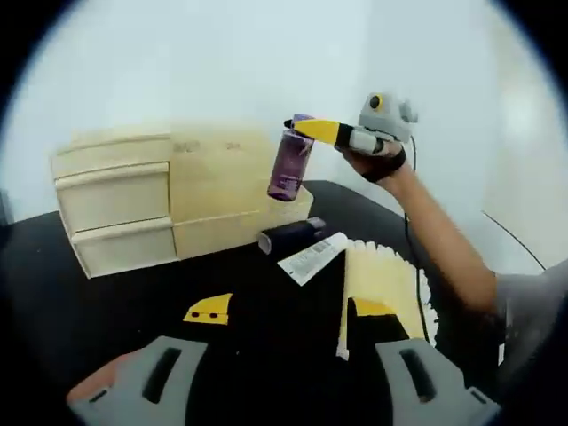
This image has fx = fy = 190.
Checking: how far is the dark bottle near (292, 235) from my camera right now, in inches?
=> roughly 10.3 in
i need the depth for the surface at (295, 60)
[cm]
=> roughly 36.3 cm
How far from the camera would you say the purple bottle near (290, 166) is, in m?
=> roughly 0.213 m
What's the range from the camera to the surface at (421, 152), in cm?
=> roughly 43.8 cm
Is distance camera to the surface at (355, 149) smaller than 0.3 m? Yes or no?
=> yes
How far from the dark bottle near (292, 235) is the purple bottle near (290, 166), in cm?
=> roughly 9.8 cm
